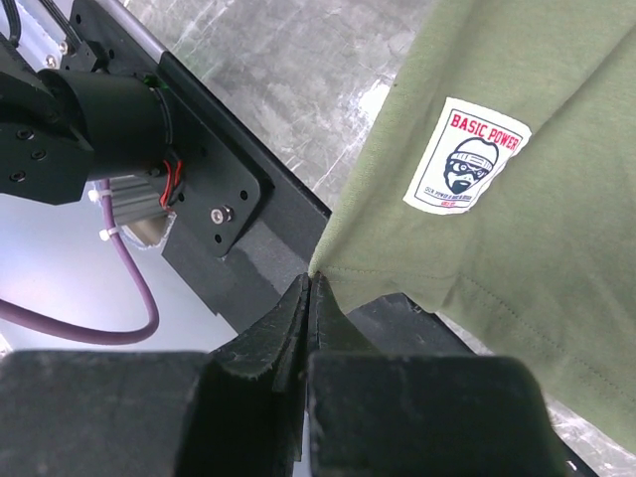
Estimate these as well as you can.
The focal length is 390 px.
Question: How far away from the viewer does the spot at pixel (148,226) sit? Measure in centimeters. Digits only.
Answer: 30.2

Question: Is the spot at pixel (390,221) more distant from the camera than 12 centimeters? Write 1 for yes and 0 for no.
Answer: 1

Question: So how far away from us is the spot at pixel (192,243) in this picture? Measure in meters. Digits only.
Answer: 0.280

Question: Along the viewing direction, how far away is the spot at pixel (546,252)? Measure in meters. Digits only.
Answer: 0.173

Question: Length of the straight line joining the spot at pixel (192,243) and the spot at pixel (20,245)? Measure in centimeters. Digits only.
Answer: 28.9

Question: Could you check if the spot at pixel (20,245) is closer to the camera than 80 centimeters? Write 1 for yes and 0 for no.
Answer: 1

